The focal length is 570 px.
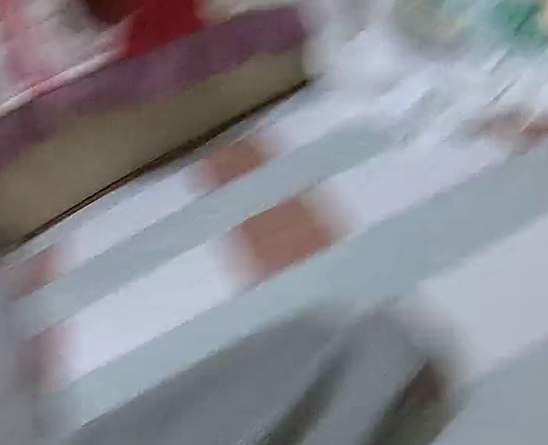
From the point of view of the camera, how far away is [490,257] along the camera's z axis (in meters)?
0.305

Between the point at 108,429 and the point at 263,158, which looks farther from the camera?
the point at 263,158

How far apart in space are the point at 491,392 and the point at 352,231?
0.497 ft

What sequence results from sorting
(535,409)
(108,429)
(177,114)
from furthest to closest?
(177,114) > (108,429) > (535,409)

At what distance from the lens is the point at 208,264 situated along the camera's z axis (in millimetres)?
395

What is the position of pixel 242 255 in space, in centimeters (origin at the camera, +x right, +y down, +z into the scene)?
(-2.1, 2.2, 39.0)

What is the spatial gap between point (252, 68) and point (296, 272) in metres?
0.249

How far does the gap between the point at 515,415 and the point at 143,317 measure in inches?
9.73

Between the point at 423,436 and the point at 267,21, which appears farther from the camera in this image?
the point at 267,21

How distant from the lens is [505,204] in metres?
0.332

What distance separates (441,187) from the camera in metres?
0.368

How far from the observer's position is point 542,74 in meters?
0.402

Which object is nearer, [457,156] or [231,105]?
[457,156]

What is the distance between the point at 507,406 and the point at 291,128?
1.088 ft

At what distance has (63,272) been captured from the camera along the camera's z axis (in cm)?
46.9

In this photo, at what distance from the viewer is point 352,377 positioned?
0.271 meters

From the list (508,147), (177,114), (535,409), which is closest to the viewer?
(535,409)

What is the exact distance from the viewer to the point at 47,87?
1.484 ft

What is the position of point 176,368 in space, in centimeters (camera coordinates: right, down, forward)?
(-5.6, 8.4, 32.5)

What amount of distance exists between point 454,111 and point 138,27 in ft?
0.844

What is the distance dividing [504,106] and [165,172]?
1.004 feet

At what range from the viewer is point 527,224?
314 millimetres

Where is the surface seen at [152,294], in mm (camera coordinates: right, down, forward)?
(-84, 49, 394)
